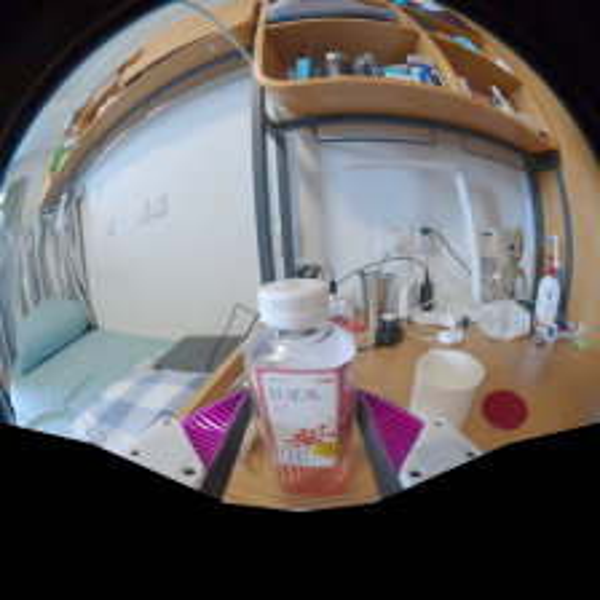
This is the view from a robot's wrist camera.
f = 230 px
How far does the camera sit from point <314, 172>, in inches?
Estimated at 22.1 inches.
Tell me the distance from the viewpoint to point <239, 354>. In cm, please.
36.0 centimetres from the camera.
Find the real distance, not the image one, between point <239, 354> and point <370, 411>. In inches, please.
I get 11.0 inches.
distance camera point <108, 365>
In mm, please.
Somewhere near 587 millimetres.
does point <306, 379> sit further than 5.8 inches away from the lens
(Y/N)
N.
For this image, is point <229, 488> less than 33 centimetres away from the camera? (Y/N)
Y.
